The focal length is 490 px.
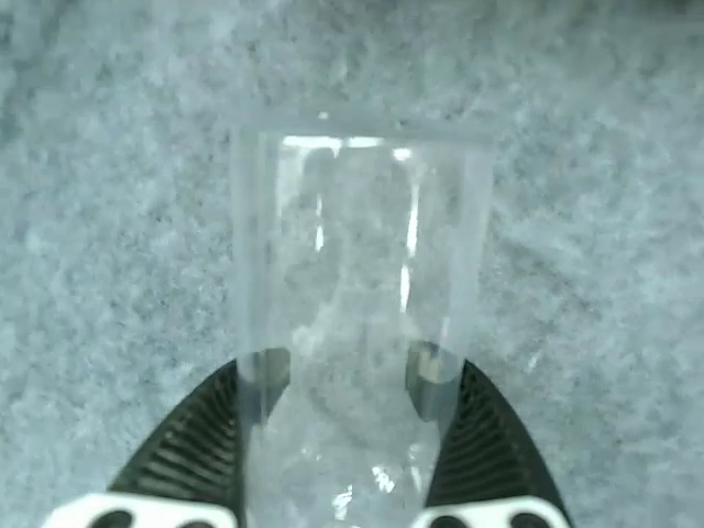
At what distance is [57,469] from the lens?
202 mm

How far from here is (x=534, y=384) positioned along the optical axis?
15.0cm

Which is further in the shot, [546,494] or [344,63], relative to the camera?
[344,63]

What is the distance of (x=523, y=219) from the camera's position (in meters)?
0.135

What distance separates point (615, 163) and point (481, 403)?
0.069 metres

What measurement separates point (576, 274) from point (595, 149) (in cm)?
3.4

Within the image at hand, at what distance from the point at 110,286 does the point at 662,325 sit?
0.171 meters

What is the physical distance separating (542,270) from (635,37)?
61 millimetres

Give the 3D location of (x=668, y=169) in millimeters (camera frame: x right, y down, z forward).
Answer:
(76, -24, 125)

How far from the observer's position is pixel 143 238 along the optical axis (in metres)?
0.160

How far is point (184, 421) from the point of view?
0.103m

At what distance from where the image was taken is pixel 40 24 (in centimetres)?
14.4

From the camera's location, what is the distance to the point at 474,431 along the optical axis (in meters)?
0.108

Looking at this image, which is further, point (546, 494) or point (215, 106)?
point (215, 106)

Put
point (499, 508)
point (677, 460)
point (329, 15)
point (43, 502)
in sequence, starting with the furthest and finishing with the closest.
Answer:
point (43, 502) → point (677, 460) → point (329, 15) → point (499, 508)

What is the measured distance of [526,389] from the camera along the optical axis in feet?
0.497

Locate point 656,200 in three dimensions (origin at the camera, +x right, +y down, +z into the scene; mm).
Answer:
(74, -16, 128)

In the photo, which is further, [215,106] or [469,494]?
[215,106]

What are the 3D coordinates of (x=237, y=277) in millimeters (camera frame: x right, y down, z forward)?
(-41, 4, 157)

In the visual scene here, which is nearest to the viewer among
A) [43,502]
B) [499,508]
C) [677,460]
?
[499,508]

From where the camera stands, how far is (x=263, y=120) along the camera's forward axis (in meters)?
0.140

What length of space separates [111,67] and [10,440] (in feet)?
0.521

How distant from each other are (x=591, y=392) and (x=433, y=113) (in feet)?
0.305
